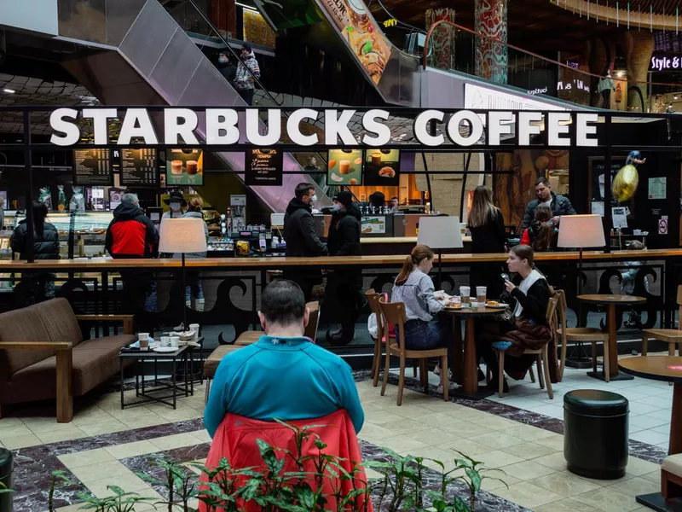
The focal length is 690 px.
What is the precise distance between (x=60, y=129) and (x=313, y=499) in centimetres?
707

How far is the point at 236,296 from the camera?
1055 cm

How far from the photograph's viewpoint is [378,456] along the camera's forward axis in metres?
4.84

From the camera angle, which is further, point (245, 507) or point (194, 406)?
point (194, 406)

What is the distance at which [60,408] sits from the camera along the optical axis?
228 inches

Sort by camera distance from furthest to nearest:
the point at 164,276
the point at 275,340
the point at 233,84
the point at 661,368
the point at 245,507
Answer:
the point at 233,84 > the point at 164,276 > the point at 661,368 > the point at 275,340 > the point at 245,507

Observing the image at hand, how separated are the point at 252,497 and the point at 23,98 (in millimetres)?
16296

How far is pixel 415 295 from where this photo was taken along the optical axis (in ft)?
20.9

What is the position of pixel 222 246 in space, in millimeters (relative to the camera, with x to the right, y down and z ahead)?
(-1863, -154, 10766)

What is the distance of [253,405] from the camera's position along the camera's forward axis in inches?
100.0

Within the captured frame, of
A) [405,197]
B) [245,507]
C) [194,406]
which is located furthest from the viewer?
[405,197]

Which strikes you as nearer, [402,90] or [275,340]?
[275,340]

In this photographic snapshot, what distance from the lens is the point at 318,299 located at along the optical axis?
841 centimetres

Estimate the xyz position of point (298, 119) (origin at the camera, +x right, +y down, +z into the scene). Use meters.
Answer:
(-0.50, -1.60, 8.10)

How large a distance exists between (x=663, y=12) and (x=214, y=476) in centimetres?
2010

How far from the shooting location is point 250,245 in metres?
11.0

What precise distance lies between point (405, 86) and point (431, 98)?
703mm

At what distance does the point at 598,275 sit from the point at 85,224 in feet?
26.6

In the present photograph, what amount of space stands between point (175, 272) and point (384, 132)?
2958mm

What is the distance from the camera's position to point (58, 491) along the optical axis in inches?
168

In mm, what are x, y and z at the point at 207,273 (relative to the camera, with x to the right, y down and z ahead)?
(-1929, 253, 9938)

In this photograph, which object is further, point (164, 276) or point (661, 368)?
point (164, 276)

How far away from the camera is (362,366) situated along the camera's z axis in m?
7.91
